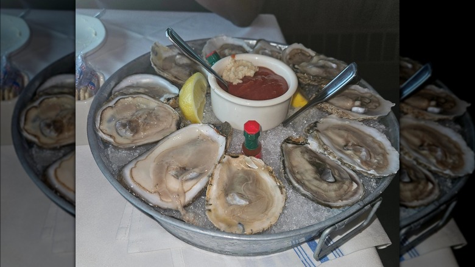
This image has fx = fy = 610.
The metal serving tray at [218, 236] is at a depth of 47.6 centimeters.
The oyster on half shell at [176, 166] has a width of 5.9 centimeters.
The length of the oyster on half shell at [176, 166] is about 10.1 centimeters.
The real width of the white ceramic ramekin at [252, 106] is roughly 8.2 centimeters.
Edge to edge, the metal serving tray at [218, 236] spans 24.3 centimeters.
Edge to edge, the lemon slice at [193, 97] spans 2.6 centimeters.
